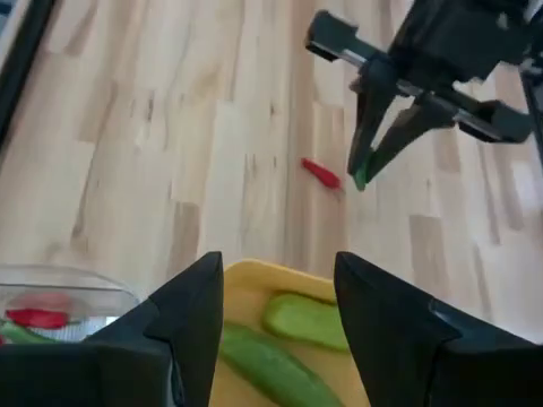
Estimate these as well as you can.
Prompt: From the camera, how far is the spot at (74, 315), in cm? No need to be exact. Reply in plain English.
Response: From the viewpoint of this photo, the spot at (74, 315) is 35 centimeters away.

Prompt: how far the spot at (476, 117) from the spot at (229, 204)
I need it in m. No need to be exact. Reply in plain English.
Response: As the crow flies, the spot at (476, 117) to the spot at (229, 204) is 0.26 meters.

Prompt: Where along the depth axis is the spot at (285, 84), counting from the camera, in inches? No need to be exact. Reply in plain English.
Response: The depth of the spot at (285, 84) is 20 inches.

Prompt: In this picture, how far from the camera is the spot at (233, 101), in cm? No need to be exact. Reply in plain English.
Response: The spot at (233, 101) is at a depth of 48 centimeters.

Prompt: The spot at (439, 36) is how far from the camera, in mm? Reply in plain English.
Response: The estimated depth of the spot at (439, 36) from the camera is 238 millimeters.

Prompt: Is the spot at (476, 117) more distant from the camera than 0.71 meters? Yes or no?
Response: no

